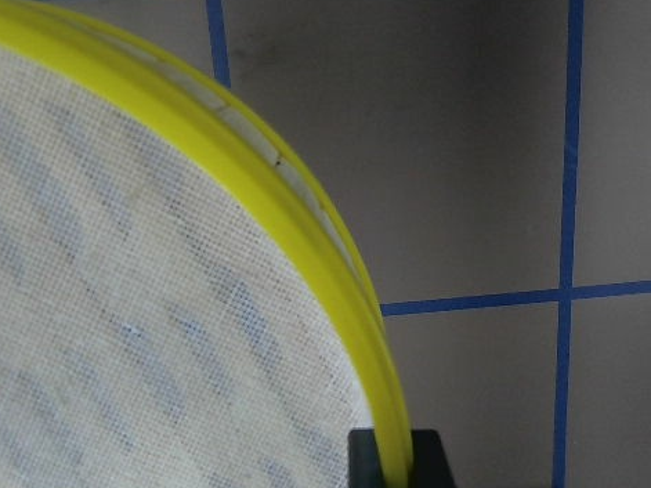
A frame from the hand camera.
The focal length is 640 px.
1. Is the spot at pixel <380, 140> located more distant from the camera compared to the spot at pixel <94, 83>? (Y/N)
Y.
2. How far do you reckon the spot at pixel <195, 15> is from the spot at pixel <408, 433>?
13.6 inches.
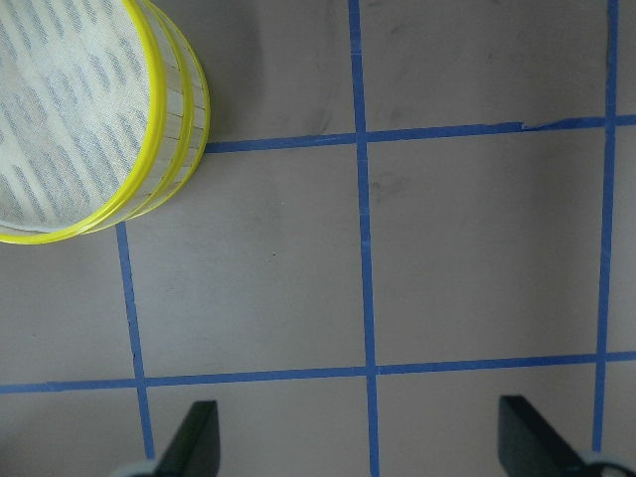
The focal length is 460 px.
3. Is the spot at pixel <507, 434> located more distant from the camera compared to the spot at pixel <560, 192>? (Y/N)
N.
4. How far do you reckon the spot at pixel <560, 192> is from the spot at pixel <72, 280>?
19.5 inches.
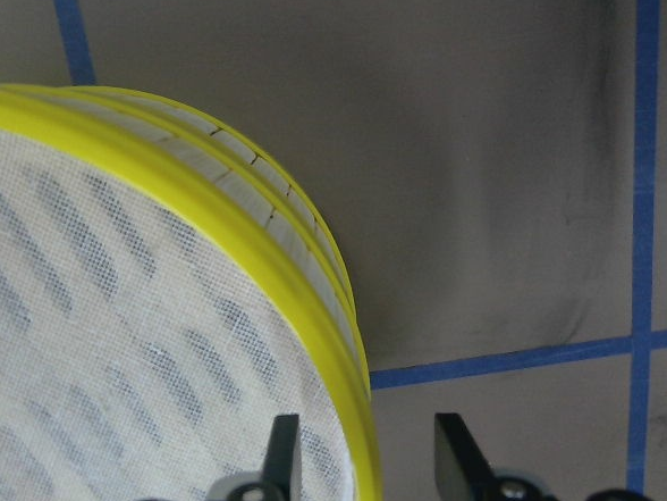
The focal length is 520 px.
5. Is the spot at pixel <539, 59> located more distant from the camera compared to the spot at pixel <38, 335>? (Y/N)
Y.
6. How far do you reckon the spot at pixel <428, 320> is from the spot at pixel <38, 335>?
6.5 inches.
